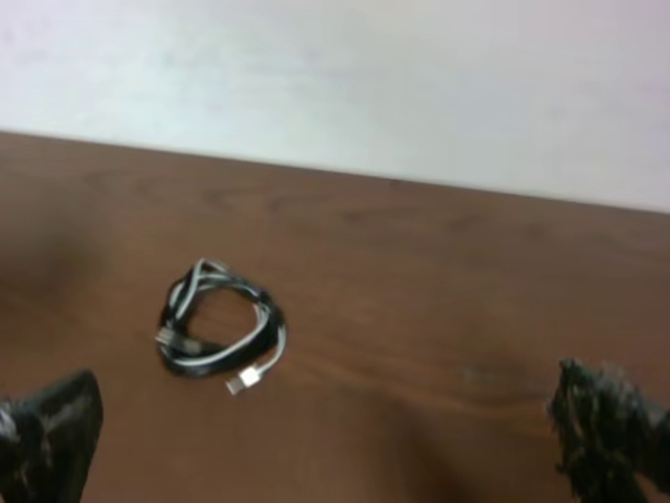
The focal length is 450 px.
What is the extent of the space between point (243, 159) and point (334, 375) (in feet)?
1.347

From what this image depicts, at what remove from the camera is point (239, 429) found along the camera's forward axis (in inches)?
14.31

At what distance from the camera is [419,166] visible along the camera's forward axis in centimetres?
63.0

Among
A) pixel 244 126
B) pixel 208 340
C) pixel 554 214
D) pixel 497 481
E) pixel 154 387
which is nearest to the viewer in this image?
pixel 497 481

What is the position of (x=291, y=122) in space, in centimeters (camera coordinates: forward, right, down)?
(63.5, -6.2, -18.2)

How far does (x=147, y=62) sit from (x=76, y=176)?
20.4 centimetres

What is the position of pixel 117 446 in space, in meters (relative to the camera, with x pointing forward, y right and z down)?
(0.353, -0.173, 0.155)

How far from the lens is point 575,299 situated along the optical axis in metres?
0.466

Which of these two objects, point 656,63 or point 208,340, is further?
point 656,63

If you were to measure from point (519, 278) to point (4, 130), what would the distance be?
884mm

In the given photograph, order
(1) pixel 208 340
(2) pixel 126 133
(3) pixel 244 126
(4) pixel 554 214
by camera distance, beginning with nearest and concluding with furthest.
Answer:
(1) pixel 208 340, (4) pixel 554 214, (3) pixel 244 126, (2) pixel 126 133

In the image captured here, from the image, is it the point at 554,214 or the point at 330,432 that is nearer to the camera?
the point at 330,432

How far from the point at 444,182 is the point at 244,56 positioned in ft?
1.043

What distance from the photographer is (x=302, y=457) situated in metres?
0.346

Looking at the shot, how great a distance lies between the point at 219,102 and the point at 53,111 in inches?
12.42

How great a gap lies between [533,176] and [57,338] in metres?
0.587

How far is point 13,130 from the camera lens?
2.564ft

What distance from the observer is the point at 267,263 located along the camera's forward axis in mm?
515

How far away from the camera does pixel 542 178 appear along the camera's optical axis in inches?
23.47

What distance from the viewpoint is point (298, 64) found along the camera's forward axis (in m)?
0.582

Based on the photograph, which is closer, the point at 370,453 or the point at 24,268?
the point at 370,453

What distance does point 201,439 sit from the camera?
357 millimetres

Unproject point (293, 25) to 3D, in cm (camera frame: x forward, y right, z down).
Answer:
(55.2, -5.1, -27.7)
